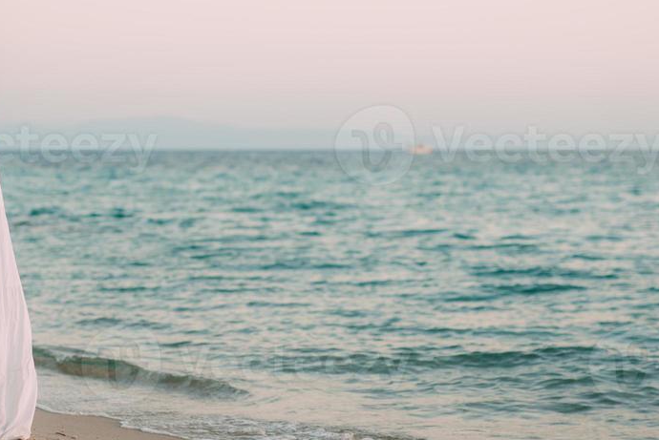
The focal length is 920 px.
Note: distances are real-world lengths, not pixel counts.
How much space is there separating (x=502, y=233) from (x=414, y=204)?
12478 mm

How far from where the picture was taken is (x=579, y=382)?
9.83 metres

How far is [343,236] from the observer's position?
24.9 meters

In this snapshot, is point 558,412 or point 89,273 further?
point 89,273

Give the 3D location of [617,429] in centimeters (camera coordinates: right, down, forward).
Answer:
(234, 173, 822)

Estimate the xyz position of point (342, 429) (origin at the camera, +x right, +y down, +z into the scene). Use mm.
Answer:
(86, 1698, 7707)

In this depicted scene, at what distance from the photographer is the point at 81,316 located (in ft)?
41.6

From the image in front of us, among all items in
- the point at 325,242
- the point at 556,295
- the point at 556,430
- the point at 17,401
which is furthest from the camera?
the point at 325,242

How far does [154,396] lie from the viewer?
8633 mm

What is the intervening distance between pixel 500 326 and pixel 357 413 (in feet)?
16.0

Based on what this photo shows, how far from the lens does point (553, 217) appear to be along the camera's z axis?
32.0m

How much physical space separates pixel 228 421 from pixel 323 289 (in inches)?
312

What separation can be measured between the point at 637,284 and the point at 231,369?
9.56 m

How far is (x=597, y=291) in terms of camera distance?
16.1m

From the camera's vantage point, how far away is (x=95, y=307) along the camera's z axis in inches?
529

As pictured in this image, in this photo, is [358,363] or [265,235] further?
[265,235]

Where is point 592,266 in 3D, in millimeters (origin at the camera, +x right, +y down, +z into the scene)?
(5068, 895, 19189)

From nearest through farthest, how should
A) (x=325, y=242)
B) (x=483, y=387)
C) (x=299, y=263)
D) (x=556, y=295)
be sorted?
(x=483, y=387) → (x=556, y=295) → (x=299, y=263) → (x=325, y=242)

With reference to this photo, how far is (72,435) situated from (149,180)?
54410mm

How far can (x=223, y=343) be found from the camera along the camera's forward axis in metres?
11.1

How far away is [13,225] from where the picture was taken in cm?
2937

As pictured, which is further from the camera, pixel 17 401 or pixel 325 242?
pixel 325 242

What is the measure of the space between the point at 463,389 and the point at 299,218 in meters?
21.7
